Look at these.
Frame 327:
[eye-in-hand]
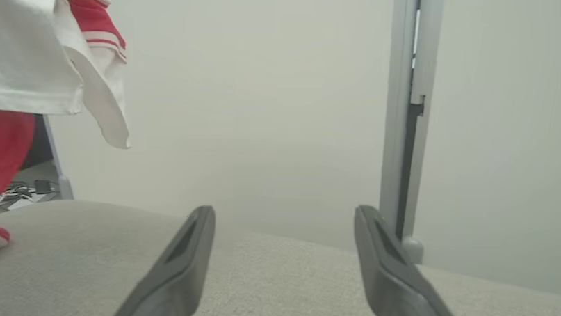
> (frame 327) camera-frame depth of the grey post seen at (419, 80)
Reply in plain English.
Depth: 57.4cm.
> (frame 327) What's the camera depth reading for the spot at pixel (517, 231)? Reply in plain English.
Approximately 55.0cm.
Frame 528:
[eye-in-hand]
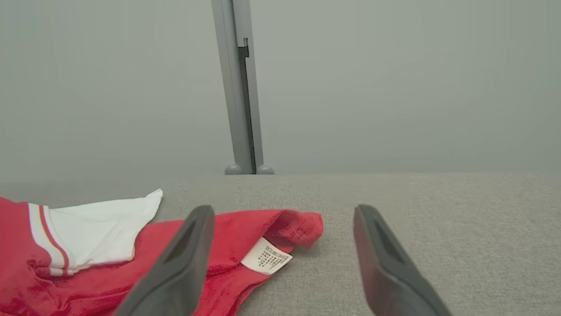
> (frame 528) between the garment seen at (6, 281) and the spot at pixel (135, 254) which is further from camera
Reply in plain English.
The spot at pixel (135, 254) is further.
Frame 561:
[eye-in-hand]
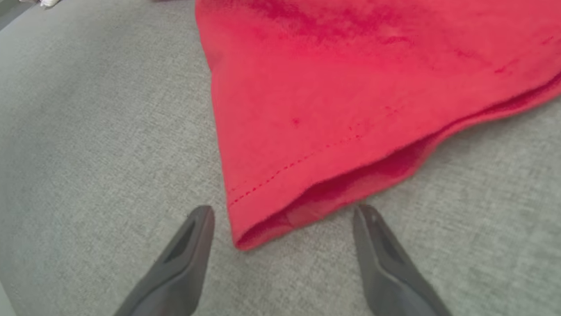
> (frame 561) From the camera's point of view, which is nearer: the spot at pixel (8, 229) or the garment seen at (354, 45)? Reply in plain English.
The garment seen at (354, 45) is closest.
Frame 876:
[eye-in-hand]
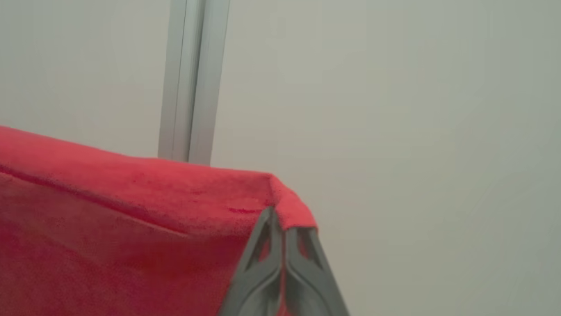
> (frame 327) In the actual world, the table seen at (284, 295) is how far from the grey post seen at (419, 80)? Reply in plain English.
I'd say 43.7cm.
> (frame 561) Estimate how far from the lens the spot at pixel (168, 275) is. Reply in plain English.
7.6cm or so.
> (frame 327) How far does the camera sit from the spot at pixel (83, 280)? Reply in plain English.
Close to 31.6cm.
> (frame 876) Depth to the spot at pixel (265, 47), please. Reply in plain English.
Maybe 37.5cm.
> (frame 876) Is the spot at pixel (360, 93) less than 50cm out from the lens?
yes
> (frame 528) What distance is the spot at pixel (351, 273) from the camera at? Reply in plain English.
Looks like 24.8cm.
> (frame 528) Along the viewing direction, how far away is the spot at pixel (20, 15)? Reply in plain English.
The spot at pixel (20, 15) sits about 68.7cm away.
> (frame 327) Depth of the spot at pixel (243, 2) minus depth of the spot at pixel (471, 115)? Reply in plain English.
13.0cm behind.
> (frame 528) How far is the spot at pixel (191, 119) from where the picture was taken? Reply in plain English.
74.2cm, roughly.
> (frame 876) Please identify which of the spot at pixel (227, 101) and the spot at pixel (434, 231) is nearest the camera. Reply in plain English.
The spot at pixel (434, 231) is closest.
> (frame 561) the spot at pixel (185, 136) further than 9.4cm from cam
yes
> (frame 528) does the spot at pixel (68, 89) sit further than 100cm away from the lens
no
